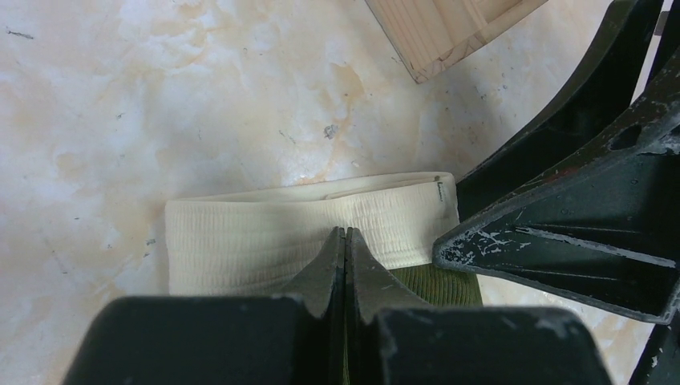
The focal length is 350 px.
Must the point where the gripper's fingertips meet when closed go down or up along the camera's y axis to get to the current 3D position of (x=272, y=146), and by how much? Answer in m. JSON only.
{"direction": "up", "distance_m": 0.040}

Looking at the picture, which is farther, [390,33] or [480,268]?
[390,33]

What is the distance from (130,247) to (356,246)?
8.5 cm

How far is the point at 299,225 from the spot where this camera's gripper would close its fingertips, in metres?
0.020

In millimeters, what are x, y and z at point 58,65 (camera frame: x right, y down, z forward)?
(-105, -46, 125)

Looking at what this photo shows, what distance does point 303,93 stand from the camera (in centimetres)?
16.2

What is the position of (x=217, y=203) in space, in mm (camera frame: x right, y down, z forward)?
(-51, 4, 136)

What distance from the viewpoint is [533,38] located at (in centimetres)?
23.0

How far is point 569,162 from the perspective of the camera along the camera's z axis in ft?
0.386

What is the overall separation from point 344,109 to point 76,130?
0.109m

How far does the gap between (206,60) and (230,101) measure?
0.064ft

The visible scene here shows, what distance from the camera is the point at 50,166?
12.1cm

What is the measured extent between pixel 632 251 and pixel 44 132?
8.19 inches

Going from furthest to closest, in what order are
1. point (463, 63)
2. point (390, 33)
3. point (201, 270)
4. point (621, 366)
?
point (621, 366) → point (463, 63) → point (390, 33) → point (201, 270)

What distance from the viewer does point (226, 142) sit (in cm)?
14.6

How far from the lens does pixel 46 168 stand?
12.1 cm

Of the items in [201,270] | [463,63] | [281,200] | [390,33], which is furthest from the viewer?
[463,63]

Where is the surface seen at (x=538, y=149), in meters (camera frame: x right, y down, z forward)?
(0.086, -0.019, 0.154)

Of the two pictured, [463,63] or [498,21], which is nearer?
[498,21]

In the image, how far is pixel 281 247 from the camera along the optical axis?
0.145 m

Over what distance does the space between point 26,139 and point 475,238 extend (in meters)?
0.168

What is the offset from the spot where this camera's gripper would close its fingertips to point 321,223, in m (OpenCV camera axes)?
(-0.010, -0.006, 0.003)

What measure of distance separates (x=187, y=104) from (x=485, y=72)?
0.169 metres

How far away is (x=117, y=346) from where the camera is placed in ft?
0.101

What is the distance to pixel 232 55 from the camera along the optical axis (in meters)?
0.150

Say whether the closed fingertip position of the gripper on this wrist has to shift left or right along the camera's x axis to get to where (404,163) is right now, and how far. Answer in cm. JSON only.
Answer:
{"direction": "right", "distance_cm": 3.1}

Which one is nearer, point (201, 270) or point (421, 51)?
point (201, 270)
